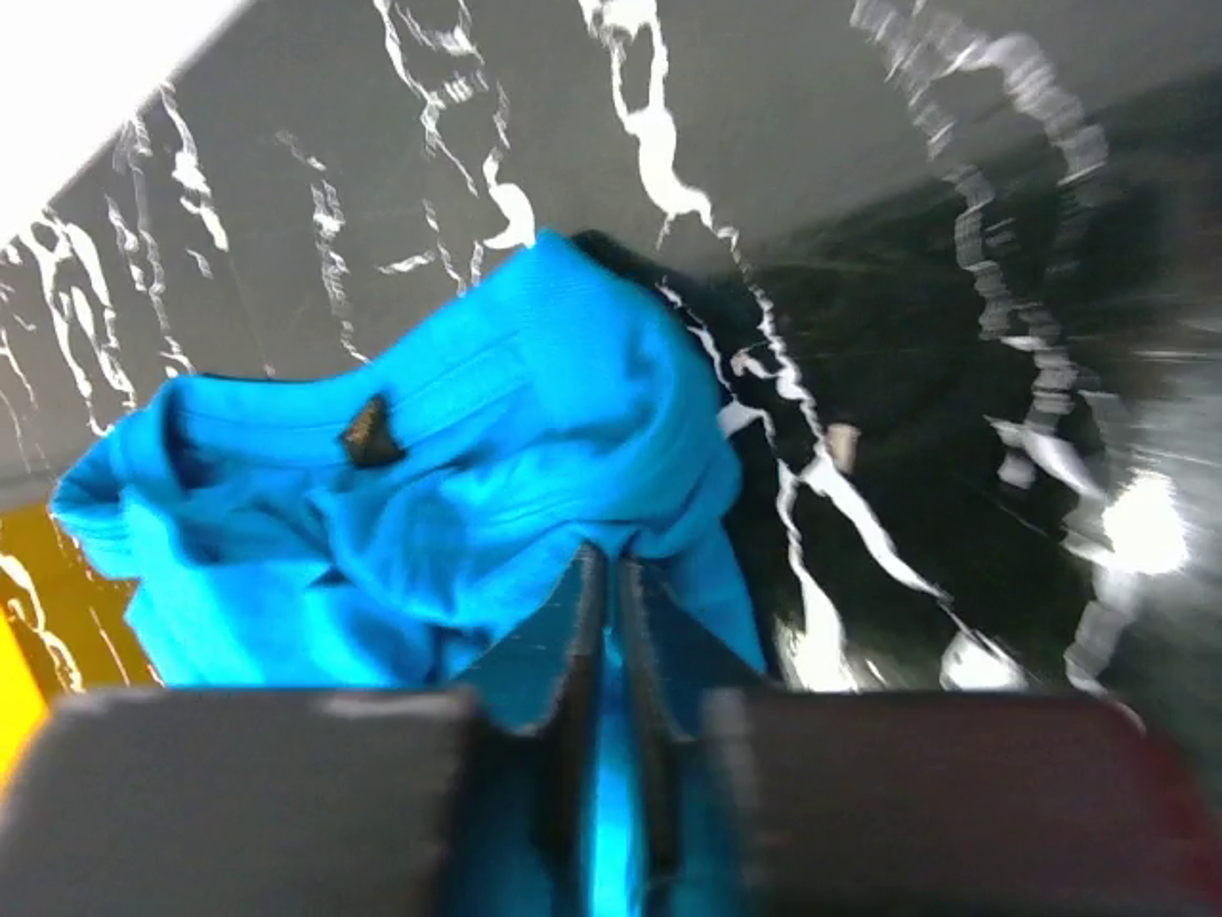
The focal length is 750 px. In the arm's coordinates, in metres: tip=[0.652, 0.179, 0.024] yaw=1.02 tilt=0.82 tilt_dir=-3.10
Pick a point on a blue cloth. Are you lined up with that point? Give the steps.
Blue cloth: at (554, 402)
Where the gripper would land if it went straight down: (626, 554)
Gap right in the image ~ -0.010 m
Gap up in the image ~ 0.032 m
Image right, in the arm's axes = (cos(yaw), sin(yaw)) = (cos(1.02), sin(1.02)) = (0.523, 0.852)
Image up, in the arm's axes = (-sin(yaw), cos(yaw)) = (-0.852, 0.523)
Move = gap right * image right + gap up * image up = -0.010 * (0.523, 0.852) + 0.032 * (-0.852, 0.523) = (-0.032, 0.008) m
Target = tip + move = (0.652, 0.179) + (-0.032, 0.008) = (0.620, 0.187) m
Distance to move = sqrt((-0.032)**2 + 0.008**2) = 0.033 m
Lined up (within 0.02 m)? 0.033 >= 0.02, so no
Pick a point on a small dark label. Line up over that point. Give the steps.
Small dark label: at (371, 447)
Where the gripper would land if it went straight down: (626, 554)
Gap right in the image ~ -0.059 m
Gap up in the image ~ 0.020 m
Image right, in the arm's axes = (cos(yaw), sin(yaw)) = (cos(1.02), sin(1.02)) = (0.523, 0.852)
Image up, in the arm's axes = (-sin(yaw), cos(yaw)) = (-0.852, 0.523)
Move = gap right * image right + gap up * image up = -0.059 * (0.523, 0.852) + 0.020 * (-0.852, 0.523) = (-0.048, -0.040) m
Target = tip + move = (0.652, 0.179) + (-0.048, -0.040) = (0.604, 0.139) m
Distance to move = sqrt((-0.048)**2 + (-0.040)**2) = 0.062 m
Lined up before moving (within 0.02 m)? 0.062 >= 0.02, so no
